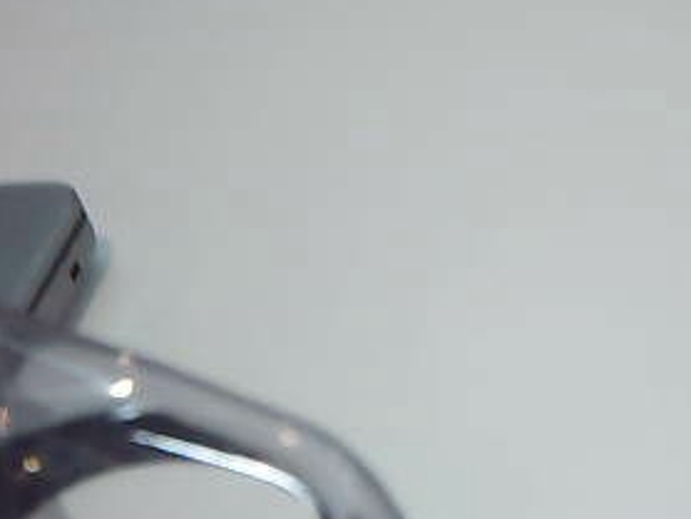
[request] How far is the point at (508, 391) to the point at (590, 239)?
A. 5.1 cm B. 10.5 cm
[reply] A
[request] What distance is the point at (321, 65) from the camera at?
A. 7.3 cm B. 35.1 cm C. 3.3 cm D. 16.0 cm
[reply] B
[request] What distance is the point at (391, 425) from the camera at?
A. 42.9 cm B. 23.3 cm C. 12.6 cm D. 79.0 cm
[reply] B
[request] Distance of the point at (152, 130) from the lens?
A. 15.7 cm B. 34.2 cm
[reply] B
